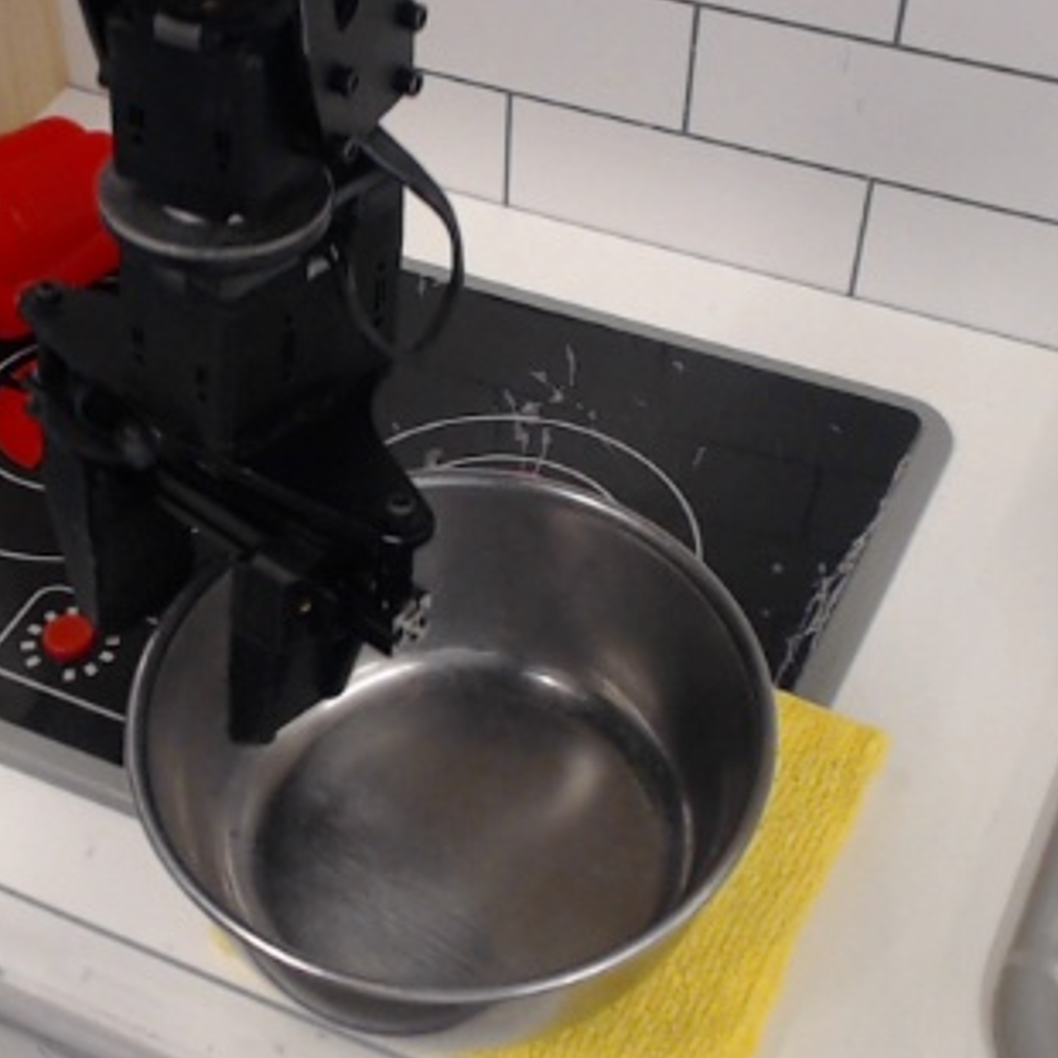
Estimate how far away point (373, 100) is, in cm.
34.2
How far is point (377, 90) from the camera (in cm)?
34.1
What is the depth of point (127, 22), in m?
0.323
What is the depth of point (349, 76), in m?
0.330
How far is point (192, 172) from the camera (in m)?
0.334
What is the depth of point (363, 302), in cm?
37.3
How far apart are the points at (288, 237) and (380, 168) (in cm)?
2.9
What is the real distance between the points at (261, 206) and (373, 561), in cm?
7.1
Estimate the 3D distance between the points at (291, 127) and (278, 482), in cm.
6.2
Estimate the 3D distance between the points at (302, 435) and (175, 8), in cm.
8.2
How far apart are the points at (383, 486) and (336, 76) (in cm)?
7.3
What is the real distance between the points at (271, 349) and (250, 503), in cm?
3.7
